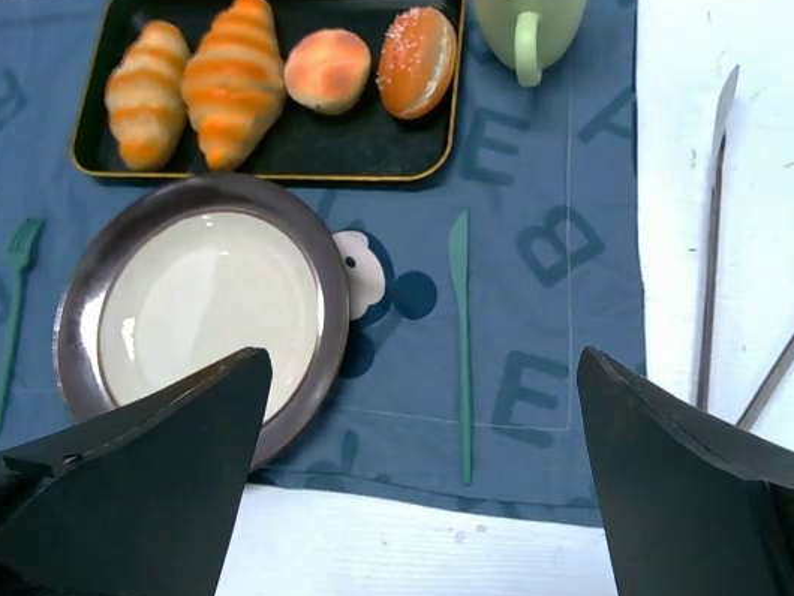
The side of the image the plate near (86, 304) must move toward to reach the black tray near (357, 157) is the right.
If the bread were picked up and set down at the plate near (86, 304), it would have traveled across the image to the left.
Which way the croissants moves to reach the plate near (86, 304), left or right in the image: left.
